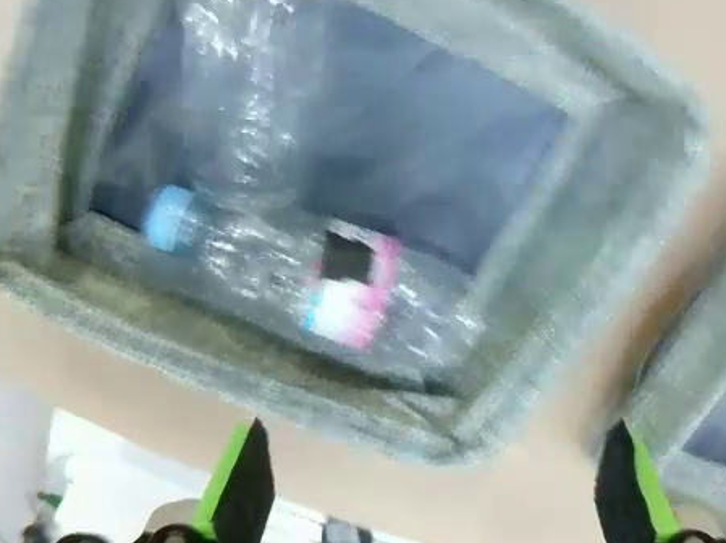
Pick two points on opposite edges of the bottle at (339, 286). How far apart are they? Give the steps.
Actual size ~ 17.3 cm
Opposite edges: (144, 225), (475, 329)
Size in the image = sqrt((475 - 144)**2 + (329 - 225)**2) = 347 px
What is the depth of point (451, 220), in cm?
30.6
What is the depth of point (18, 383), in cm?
34.8
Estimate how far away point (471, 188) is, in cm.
30.0
